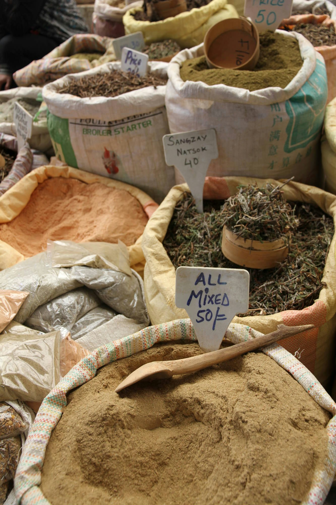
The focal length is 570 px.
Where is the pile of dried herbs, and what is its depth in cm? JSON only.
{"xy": [267, 282], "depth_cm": 119.2}
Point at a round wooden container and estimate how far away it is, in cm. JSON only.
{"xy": [252, 251], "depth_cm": 117.7}
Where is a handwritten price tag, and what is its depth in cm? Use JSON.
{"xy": [211, 300], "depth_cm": 99.8}
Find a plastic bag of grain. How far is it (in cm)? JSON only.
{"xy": [254, 119], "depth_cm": 134.6}
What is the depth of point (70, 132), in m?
1.694
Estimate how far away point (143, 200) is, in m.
1.634
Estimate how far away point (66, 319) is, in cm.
125.8
